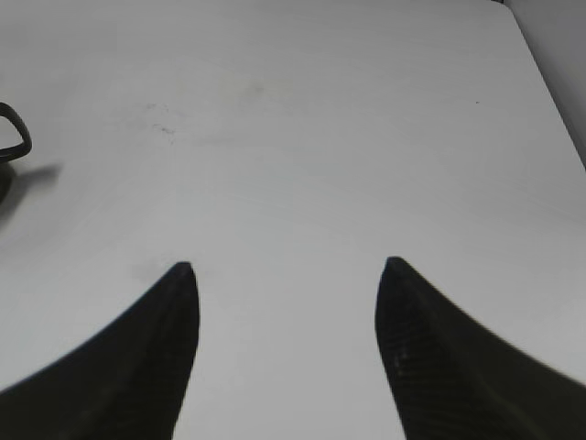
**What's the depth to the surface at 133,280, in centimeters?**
34.4 centimeters.

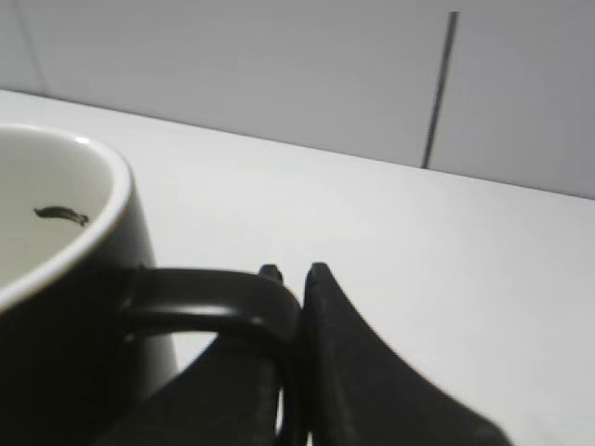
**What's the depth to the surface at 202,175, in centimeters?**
38.8 centimeters.

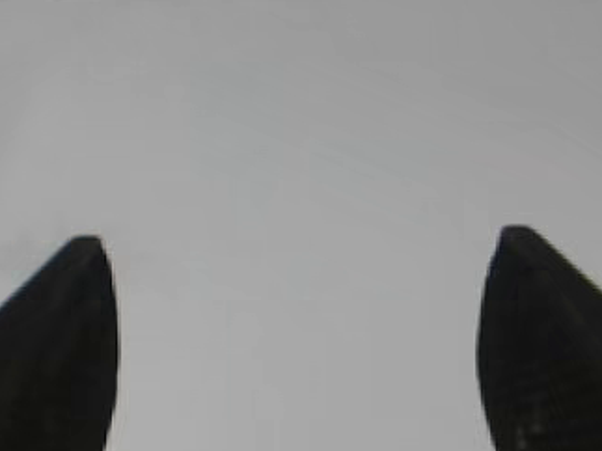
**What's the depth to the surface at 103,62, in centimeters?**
40.4 centimeters.

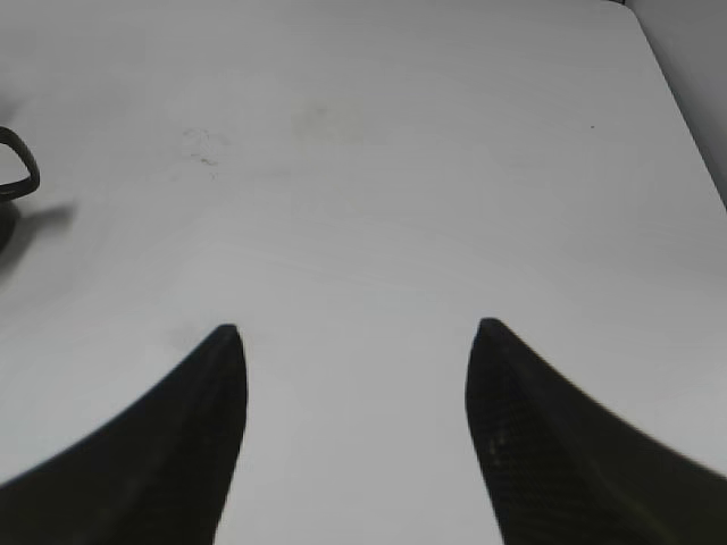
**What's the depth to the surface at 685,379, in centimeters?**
34.0 centimeters.

